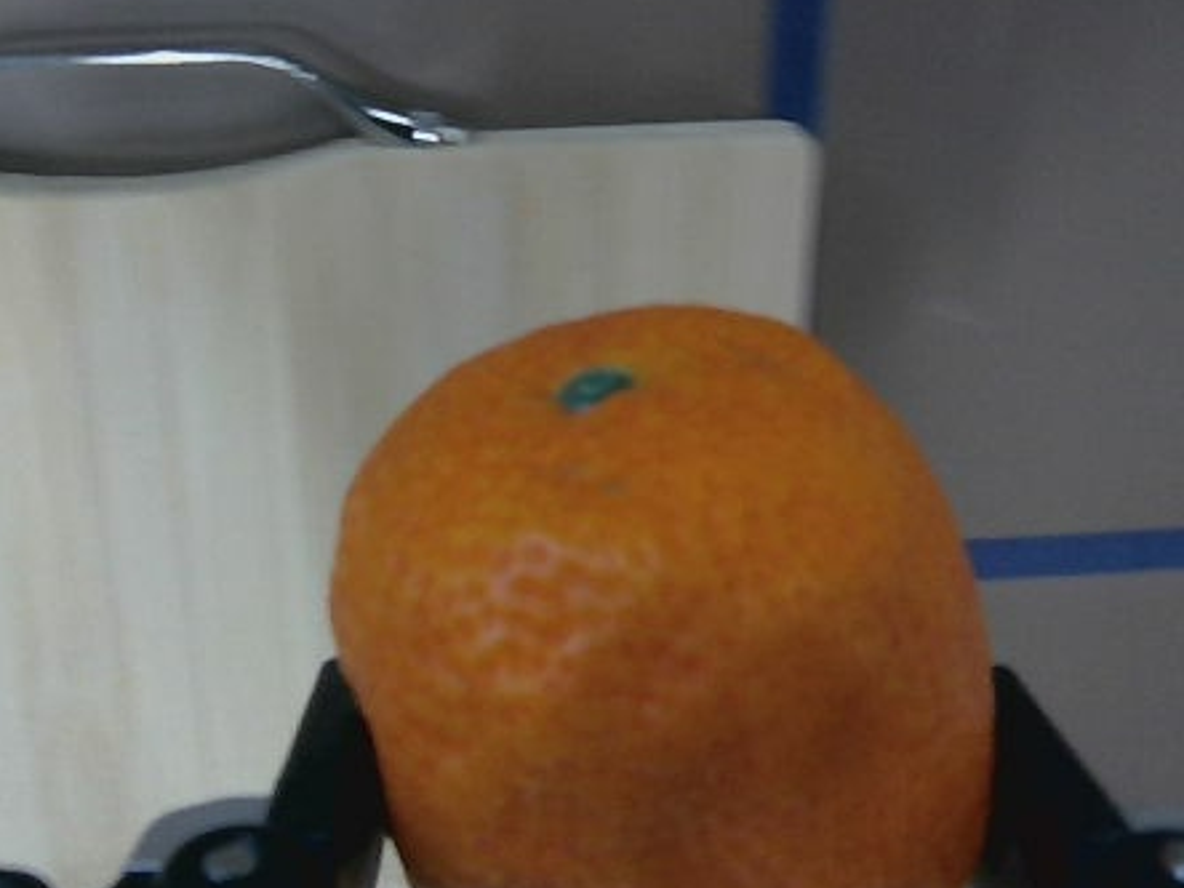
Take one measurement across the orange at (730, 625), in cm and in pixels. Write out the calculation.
Physical size ~ 7.3 cm
Edges: (334, 625), (982, 625)
Size in the image = 982 - 334 = 648 px
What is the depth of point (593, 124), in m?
0.221
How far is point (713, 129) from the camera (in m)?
0.217
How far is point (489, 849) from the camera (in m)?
0.124
